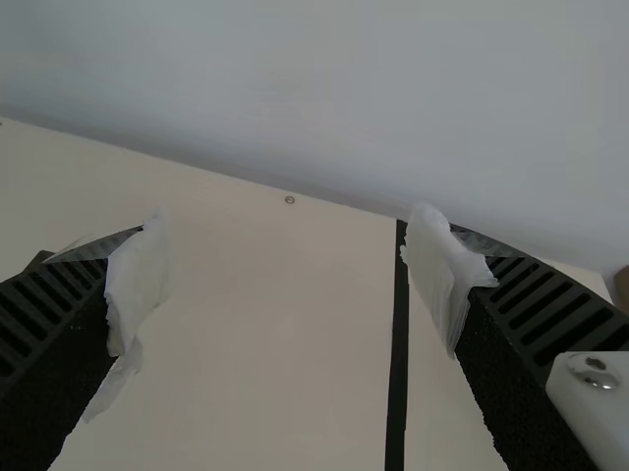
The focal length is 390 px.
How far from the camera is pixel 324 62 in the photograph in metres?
0.475

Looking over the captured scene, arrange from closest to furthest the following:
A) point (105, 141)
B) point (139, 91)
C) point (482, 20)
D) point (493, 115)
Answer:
point (482, 20) → point (493, 115) → point (139, 91) → point (105, 141)

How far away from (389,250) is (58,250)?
1.340 feet

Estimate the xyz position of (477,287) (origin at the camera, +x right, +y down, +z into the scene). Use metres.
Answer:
(0.036, 0.012, 0.086)

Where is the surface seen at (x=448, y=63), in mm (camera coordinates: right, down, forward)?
(157, -202, 450)

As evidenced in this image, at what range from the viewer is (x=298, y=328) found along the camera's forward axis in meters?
0.431

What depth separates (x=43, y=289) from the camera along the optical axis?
7.6 cm

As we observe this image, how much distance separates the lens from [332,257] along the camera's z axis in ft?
1.659

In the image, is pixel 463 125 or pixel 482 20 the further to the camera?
pixel 463 125

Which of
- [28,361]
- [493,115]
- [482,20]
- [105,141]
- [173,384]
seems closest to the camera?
[28,361]

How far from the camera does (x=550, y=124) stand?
0.482 metres

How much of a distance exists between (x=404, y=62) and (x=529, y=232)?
1.136 feet

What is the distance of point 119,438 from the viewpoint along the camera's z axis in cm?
33.2

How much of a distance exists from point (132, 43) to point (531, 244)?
0.663 metres

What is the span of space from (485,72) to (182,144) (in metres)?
0.434

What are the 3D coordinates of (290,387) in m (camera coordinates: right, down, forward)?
(-0.025, 0.154, 0.388)

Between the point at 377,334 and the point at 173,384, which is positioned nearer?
the point at 173,384

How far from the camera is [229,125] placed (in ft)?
1.842

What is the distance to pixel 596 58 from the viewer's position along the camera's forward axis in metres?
0.420

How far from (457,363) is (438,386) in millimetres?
39

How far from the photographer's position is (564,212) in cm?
57.6

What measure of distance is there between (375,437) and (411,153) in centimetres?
36.6

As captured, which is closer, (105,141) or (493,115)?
(493,115)
